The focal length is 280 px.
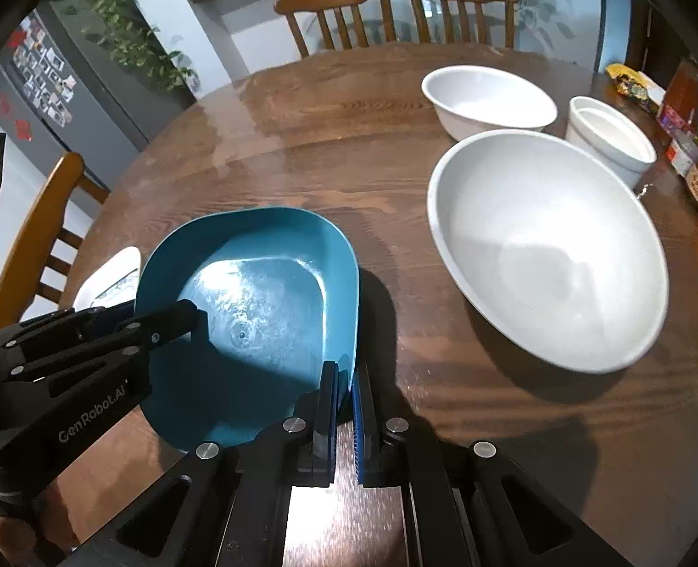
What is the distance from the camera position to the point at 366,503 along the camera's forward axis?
0.117 meters

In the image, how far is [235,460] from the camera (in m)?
0.063

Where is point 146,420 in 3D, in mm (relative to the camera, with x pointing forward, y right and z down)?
(161, -161, 107)

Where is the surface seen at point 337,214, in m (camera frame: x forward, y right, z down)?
(0.207, -0.009, -0.052)

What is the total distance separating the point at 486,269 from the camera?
0.506 feet

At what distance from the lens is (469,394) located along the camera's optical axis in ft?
0.438

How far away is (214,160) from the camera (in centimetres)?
29.4

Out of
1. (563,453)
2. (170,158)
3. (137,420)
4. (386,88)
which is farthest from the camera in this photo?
(170,158)

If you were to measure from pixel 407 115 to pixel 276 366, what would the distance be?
26.3 centimetres

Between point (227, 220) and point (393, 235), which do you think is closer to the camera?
point (227, 220)

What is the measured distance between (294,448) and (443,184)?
13.0cm

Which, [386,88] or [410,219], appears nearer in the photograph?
[410,219]

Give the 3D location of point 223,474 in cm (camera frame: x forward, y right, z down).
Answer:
(5.8, -3.4, 5.1)

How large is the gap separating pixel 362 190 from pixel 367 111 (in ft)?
0.420

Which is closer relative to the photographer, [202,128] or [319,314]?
[319,314]

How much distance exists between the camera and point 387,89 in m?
0.286

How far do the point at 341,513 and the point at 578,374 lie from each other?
6.22 inches

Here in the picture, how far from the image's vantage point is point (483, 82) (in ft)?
0.662

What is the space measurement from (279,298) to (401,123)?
0.212 m

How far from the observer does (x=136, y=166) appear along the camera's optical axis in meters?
0.391

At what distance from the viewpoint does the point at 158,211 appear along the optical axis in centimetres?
28.0

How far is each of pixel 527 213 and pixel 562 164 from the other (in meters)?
0.044

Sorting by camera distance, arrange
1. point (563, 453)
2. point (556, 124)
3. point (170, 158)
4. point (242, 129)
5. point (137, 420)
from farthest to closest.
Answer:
point (170, 158) → point (242, 129) → point (556, 124) → point (137, 420) → point (563, 453)
